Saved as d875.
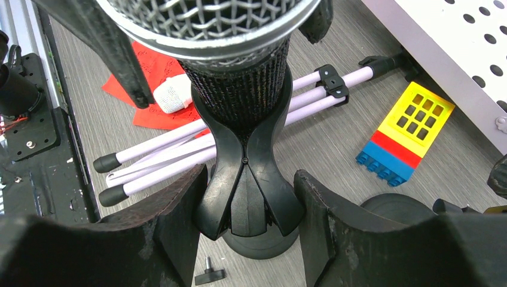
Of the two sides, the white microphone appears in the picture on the left.
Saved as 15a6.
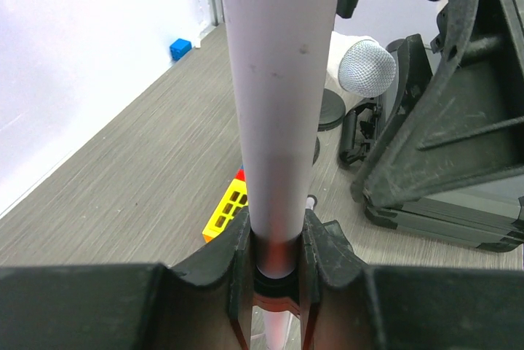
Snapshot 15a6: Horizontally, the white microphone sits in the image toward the right.
